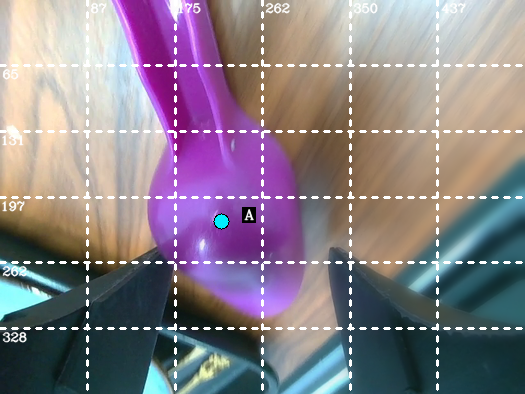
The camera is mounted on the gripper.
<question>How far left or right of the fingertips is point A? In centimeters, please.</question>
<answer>0.7 cm to the left</answer>
